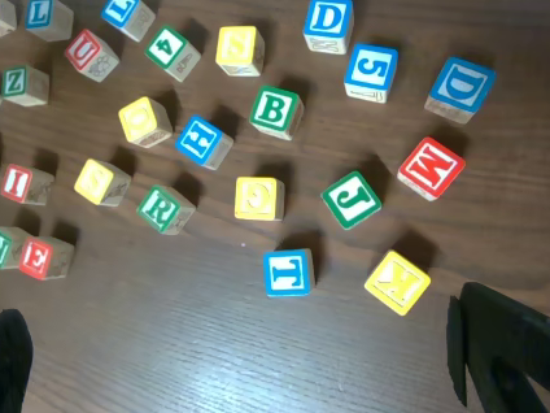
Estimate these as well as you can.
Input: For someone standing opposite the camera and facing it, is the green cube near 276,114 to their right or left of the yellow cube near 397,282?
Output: right
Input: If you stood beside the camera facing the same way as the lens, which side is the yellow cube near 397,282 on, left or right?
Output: right
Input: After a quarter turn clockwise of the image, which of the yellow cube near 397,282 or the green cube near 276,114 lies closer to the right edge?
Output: the green cube
